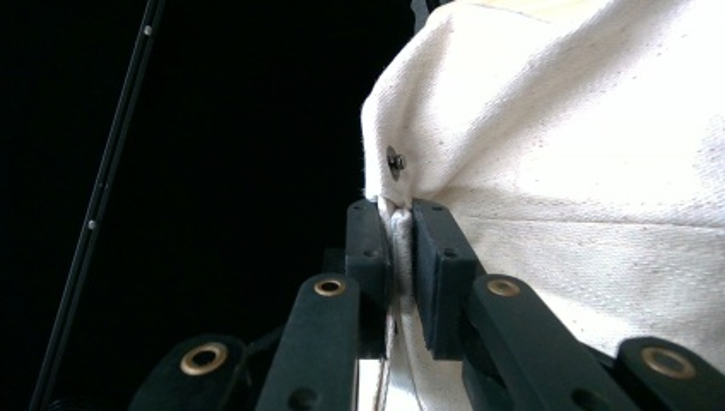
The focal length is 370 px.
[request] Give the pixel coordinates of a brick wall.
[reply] no brick wall in view
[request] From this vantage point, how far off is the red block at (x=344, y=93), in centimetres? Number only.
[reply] not in the image
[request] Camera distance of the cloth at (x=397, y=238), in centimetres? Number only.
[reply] 9.7
